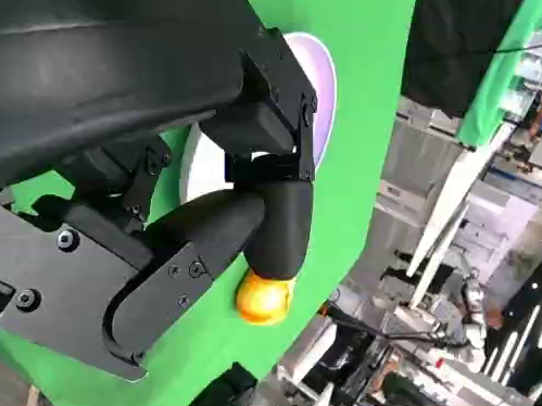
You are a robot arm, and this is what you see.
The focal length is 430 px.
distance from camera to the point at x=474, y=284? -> Roughly 2234 mm
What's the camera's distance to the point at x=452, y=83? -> Roughly 1049 mm
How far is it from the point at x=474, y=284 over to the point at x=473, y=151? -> Roughly 1323 mm
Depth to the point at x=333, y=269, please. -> Roughly 796 mm
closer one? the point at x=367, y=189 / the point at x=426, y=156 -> The point at x=367, y=189
